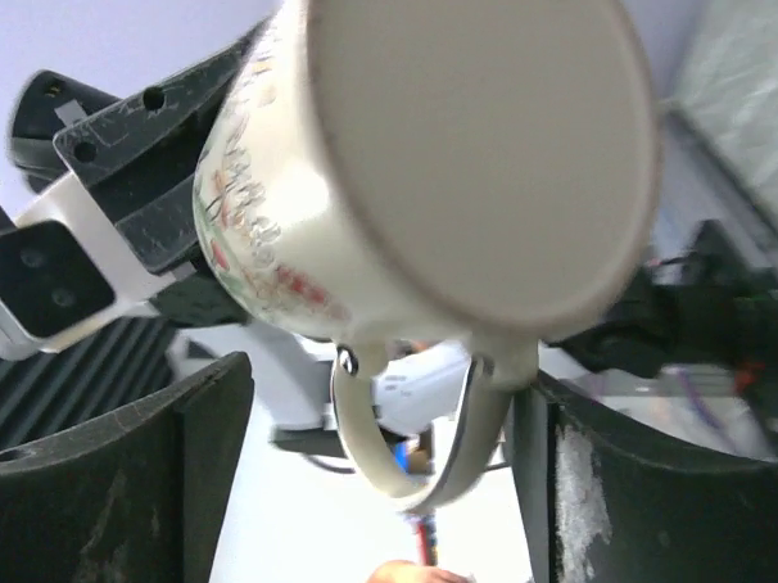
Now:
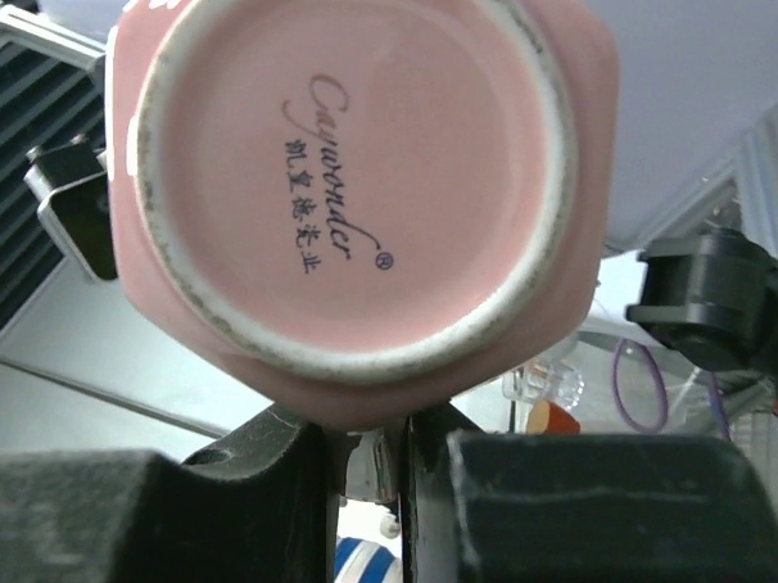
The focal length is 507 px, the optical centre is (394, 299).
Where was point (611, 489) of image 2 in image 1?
on the gripper
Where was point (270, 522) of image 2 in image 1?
on the gripper
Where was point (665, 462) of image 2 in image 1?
on the gripper
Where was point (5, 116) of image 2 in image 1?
[48, 375]
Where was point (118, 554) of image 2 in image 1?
on the gripper
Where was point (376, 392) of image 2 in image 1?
moved
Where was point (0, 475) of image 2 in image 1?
on the gripper
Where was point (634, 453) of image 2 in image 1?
on the gripper
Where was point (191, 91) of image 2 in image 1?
out of view
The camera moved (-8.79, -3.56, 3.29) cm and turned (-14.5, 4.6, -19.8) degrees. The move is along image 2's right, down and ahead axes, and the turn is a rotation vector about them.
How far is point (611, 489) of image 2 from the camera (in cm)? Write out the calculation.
In image 1: it moves with the camera, so can't triangulate
Depth ≈ 3.3 cm
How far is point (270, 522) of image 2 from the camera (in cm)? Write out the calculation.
In image 1: it moves with the camera, so can't triangulate
Depth ≈ 5.3 cm
